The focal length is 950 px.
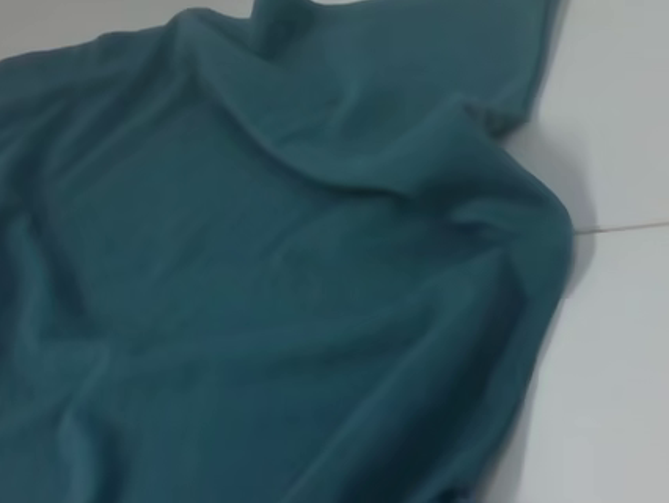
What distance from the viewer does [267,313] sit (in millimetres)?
373

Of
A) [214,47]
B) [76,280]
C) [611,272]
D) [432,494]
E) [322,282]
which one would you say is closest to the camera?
[432,494]

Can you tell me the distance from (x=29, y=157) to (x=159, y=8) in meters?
0.199

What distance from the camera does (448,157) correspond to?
1.196 ft

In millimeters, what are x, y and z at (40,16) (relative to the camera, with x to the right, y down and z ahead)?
(-236, -188, 774)

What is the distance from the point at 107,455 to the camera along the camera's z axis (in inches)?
13.27

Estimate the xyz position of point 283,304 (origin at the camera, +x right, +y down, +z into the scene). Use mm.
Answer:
(-20, 21, 374)

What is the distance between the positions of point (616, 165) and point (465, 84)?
0.348 feet

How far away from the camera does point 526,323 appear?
1.053 ft

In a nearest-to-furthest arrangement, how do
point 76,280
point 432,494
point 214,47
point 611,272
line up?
point 432,494 → point 611,272 → point 76,280 → point 214,47

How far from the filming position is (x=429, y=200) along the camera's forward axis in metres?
0.381

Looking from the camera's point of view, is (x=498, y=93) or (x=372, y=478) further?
(x=498, y=93)

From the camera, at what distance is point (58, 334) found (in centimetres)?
40.4

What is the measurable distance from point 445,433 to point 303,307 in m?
0.096

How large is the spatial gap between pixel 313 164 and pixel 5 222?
0.560ft

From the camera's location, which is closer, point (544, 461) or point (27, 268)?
point (544, 461)

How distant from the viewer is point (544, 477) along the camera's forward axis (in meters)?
0.274

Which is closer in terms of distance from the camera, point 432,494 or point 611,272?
point 432,494

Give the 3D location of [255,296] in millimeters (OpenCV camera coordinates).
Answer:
(-32, 18, 384)

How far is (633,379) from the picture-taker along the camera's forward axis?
291mm

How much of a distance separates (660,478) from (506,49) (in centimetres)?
26.6

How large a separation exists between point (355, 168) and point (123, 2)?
394 millimetres

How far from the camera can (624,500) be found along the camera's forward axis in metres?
0.260
